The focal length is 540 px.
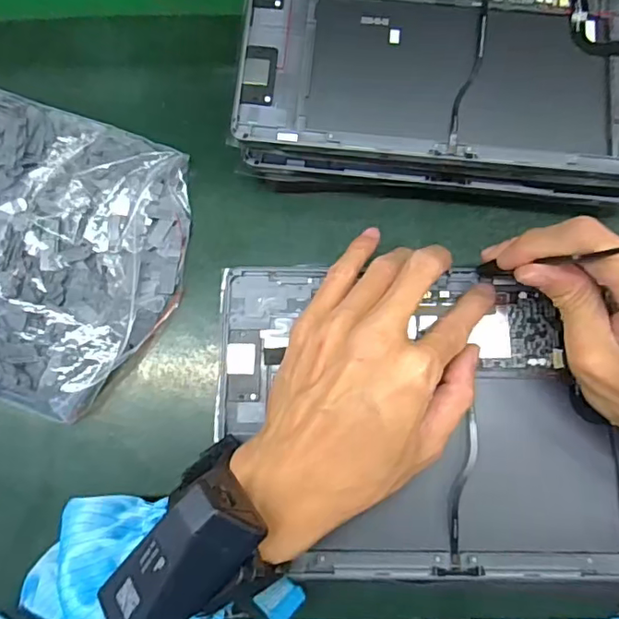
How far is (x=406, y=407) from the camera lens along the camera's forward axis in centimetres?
25.1

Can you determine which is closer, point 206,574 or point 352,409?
point 206,574

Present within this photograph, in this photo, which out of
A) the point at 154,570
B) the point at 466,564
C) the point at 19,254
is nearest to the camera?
the point at 154,570

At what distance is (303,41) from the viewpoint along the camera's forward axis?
0.32 m

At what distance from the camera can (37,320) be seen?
323mm

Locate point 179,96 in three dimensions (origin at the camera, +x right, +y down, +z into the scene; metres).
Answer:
(-0.092, -0.151, 0.376)

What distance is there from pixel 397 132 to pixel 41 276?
23.1 cm

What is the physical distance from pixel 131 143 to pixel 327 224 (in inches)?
5.54

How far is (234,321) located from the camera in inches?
12.51

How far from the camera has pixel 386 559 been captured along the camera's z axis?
299 millimetres

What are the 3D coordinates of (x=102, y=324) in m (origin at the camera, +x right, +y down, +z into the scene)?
(-0.124, 0.008, 0.327)

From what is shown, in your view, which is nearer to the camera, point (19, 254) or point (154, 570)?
point (154, 570)

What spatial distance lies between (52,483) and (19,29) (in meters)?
0.32

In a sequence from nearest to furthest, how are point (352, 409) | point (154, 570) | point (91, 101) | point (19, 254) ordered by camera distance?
point (154, 570)
point (352, 409)
point (19, 254)
point (91, 101)

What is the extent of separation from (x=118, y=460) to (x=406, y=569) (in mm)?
174

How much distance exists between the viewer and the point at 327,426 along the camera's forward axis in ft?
0.83

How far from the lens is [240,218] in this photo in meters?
0.36

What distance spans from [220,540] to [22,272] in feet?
0.70

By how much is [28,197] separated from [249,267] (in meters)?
0.15

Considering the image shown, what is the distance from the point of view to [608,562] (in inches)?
11.68

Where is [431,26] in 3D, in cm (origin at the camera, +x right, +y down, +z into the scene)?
(7.4, -17.3, 31.8)

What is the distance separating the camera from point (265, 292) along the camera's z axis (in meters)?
0.32

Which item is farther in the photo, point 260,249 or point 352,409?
point 260,249
